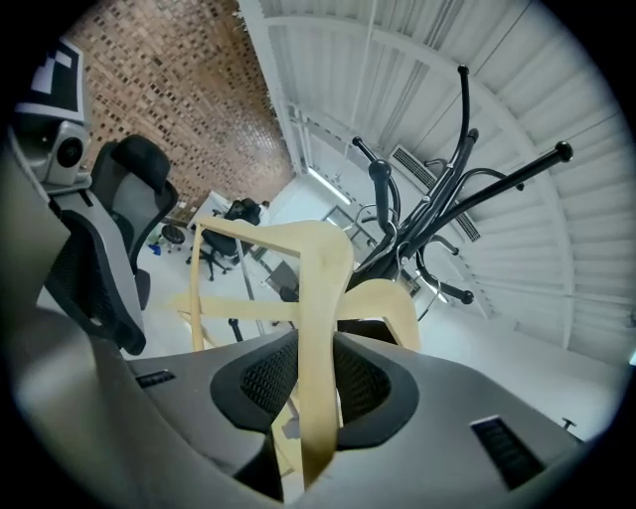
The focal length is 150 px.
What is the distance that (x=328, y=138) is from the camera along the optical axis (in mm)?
3417

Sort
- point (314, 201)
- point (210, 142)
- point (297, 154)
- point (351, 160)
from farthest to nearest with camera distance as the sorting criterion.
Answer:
point (314, 201) > point (297, 154) > point (351, 160) > point (210, 142)

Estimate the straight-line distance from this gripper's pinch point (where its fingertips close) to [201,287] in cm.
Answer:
302.0

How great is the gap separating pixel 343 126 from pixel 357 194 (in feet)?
9.329

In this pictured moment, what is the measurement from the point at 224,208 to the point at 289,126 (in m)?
2.920

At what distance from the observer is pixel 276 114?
2.978m

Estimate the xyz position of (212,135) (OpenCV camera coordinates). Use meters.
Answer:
(-1.912, -2.155, 2.172)

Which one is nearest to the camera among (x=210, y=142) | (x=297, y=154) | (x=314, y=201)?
(x=210, y=142)

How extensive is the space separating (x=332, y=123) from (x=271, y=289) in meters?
4.883

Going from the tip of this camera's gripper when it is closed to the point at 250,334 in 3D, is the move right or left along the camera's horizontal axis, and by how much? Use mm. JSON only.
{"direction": "left", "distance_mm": 1072}

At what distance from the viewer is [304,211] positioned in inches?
257.44

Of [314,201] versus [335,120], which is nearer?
[335,120]

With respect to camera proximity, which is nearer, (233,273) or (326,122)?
(326,122)

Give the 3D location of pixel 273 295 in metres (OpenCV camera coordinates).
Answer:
(-1.205, 1.471, 4.533)

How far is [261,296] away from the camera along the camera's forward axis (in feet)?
12.923

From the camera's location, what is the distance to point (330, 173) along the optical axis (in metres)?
5.406

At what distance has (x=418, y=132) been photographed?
171.5cm

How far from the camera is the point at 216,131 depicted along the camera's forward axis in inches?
85.58

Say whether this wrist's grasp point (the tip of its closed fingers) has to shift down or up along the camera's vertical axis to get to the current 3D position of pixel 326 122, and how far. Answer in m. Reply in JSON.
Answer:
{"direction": "up", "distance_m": 2.815}

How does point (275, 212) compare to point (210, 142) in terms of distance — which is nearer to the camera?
point (210, 142)

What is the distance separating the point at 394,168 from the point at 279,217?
4.964 m

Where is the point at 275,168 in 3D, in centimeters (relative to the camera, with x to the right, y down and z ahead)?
(-128.1, -279.8, 487.5)

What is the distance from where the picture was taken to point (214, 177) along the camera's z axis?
117.51 inches

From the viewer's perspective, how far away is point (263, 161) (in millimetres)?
4085

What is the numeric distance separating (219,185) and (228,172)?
397 mm

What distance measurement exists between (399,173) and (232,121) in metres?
3.429

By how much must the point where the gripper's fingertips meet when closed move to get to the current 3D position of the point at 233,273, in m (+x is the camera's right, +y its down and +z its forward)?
(-2.021, 0.596, 3.489)
